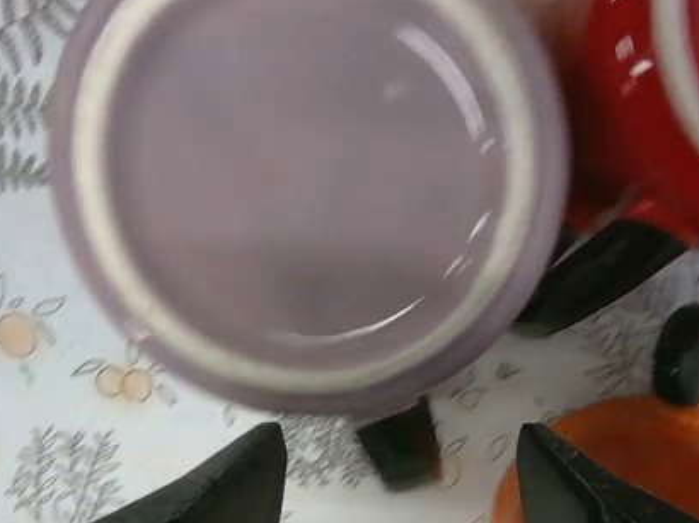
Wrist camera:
I need the glossy round orange mug seen at (660, 442) lined up with the gripper without moving the gripper. Should I move it left or right, as it appears in the image?
Answer: left
Answer left or right: which side of the hand is the mauve mug seen at (307, 149) on in the photo?
Answer: left
Does pushing the gripper 1 in ahead make its fingertips overshoot the glossy round orange mug seen at (660, 442)? Return a boolean.
Answer: true
Which vertical direction in the frame gets the mauve mug seen at (307, 149) over to the glossy round orange mug seen at (660, 442)?
Answer: down
Relative to the mauve mug seen at (307, 149), is the glossy round orange mug seen at (660, 442) farther from or closer to the camera?
Answer: farther
